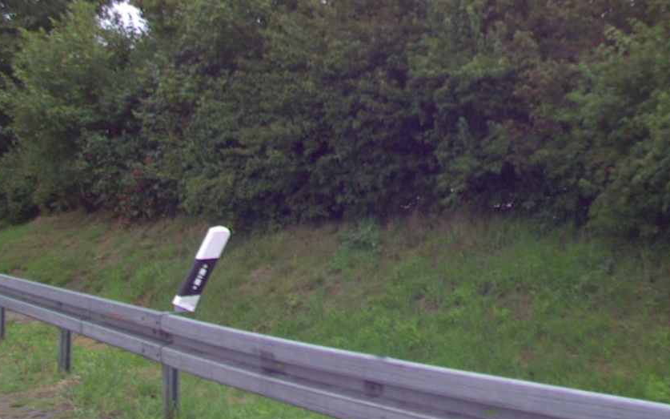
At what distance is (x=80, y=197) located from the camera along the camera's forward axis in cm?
1568

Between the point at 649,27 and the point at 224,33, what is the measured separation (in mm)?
7465

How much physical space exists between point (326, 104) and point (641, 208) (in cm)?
456

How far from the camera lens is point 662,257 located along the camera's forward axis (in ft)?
22.8

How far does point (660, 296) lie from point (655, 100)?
5.17ft

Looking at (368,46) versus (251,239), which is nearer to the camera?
(368,46)

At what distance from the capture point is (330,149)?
36.6 ft

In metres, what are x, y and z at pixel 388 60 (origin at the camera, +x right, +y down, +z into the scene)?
(0.66, -1.75, 9.59)

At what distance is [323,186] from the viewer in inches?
432

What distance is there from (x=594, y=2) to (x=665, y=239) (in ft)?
8.36

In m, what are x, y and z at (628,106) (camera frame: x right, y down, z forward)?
(2.64, -0.90, 7.03)

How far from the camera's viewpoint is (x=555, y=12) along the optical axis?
8552 millimetres

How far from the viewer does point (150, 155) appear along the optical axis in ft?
48.7

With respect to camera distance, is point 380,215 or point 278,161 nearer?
point 380,215

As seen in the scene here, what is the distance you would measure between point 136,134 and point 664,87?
11.2m

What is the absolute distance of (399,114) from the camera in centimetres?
935

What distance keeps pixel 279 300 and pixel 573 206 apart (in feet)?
11.4

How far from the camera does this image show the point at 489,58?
27.2ft

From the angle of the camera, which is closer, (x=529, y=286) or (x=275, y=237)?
(x=529, y=286)

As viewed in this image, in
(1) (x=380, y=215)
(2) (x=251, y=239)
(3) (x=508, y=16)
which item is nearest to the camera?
(3) (x=508, y=16)

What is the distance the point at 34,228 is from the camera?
17814mm

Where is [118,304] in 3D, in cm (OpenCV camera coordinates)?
(-302, 129, 1144)

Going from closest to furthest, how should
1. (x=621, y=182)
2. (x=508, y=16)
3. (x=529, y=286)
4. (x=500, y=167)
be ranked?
(x=621, y=182)
(x=529, y=286)
(x=500, y=167)
(x=508, y=16)
